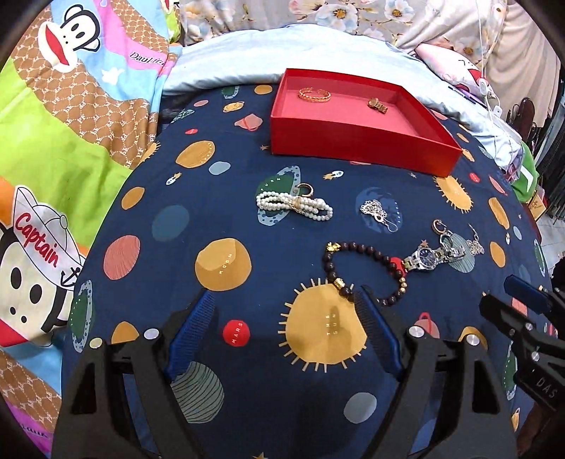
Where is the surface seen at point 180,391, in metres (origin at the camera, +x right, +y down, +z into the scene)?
(-0.071, 0.114, 0.108)

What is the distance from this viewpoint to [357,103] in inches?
13.48

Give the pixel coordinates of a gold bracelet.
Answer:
[314, 94]

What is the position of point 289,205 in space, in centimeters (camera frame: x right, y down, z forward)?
(0.6, -2.2, 19.1)

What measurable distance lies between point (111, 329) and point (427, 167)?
37.8cm

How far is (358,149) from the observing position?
0.718 ft

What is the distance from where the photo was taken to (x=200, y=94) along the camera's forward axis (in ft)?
1.234

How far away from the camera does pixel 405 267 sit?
16.5 centimetres

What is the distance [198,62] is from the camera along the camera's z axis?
1.374ft

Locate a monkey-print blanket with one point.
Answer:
[71, 106]

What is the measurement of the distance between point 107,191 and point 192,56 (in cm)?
56.9

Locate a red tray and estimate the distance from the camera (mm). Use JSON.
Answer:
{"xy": [352, 146], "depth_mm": 217}

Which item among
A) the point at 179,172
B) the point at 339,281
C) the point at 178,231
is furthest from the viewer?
the point at 179,172

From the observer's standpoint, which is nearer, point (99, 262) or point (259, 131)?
point (99, 262)

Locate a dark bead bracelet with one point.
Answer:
[363,272]

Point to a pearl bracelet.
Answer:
(294, 206)

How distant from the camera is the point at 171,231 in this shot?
0.182m

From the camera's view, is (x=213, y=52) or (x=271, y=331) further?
(x=213, y=52)

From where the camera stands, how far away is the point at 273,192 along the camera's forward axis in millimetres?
204

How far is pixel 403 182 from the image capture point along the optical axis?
0.219 metres

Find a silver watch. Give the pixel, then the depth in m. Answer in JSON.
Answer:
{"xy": [426, 260], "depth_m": 0.163}

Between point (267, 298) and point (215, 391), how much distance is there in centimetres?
8.0
